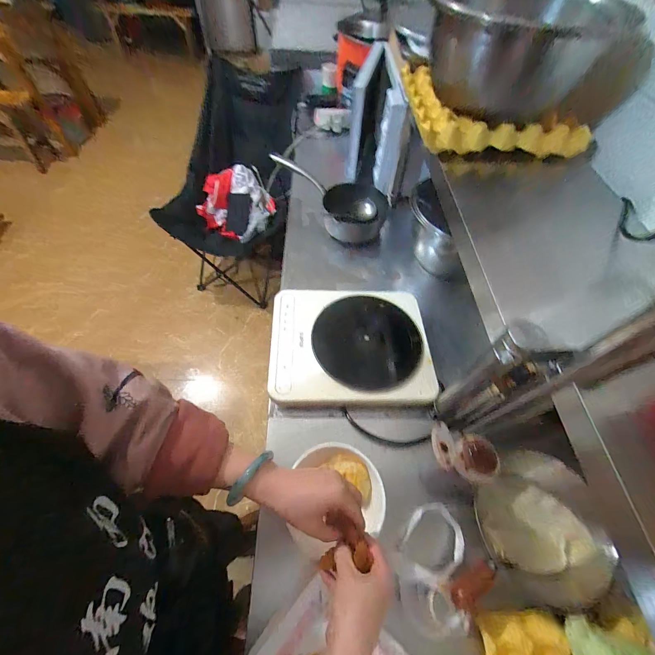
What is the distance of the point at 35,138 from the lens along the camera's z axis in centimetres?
194.0

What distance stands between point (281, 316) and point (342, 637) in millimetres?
465

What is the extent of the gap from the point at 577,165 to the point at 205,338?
139.2cm

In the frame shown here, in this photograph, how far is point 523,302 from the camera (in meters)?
0.786

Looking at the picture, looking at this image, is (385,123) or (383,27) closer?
(385,123)

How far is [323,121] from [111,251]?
55.48 inches

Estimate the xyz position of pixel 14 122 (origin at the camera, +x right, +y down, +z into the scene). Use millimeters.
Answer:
(-1933, -1266, 1845)

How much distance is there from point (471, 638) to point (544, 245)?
730mm

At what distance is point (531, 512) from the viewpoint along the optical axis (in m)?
0.461

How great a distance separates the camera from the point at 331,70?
48.09 inches

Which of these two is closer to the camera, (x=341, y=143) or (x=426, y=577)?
(x=426, y=577)

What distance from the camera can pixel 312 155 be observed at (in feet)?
3.953

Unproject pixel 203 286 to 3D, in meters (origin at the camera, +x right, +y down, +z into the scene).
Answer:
(-0.628, -0.209, 1.514)

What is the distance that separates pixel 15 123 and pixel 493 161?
275.5 centimetres

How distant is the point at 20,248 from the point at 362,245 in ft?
6.531

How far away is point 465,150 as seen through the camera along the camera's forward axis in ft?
1.802

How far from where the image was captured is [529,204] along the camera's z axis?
2.079 ft

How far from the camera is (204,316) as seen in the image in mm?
1451

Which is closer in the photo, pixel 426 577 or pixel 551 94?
pixel 426 577

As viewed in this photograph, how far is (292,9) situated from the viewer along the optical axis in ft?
5.517

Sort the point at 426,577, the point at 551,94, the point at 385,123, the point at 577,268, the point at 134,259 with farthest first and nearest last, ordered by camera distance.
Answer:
the point at 134,259
the point at 385,123
the point at 577,268
the point at 551,94
the point at 426,577

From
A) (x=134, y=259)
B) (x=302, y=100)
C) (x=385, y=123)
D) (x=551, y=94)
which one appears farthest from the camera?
(x=134, y=259)

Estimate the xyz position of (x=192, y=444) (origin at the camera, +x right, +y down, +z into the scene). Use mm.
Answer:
(-149, 128, 328)
